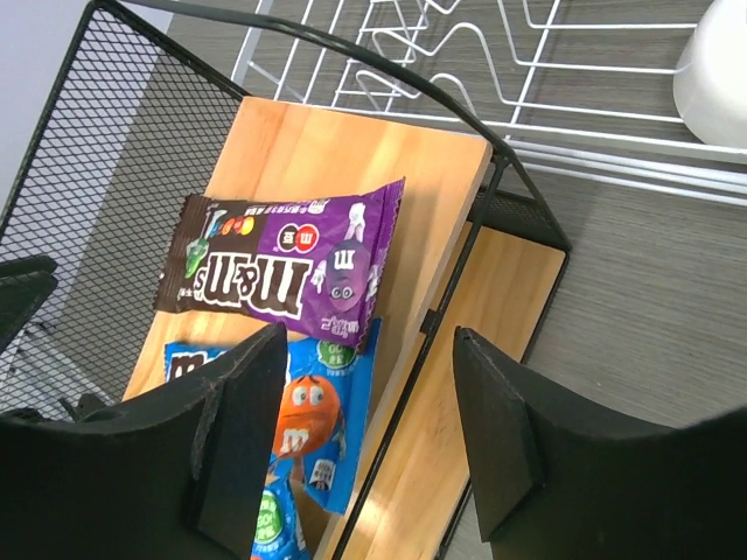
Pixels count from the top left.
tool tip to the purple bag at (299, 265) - 4.6 cm
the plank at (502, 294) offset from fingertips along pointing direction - 10.8 cm
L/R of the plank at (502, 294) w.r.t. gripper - right
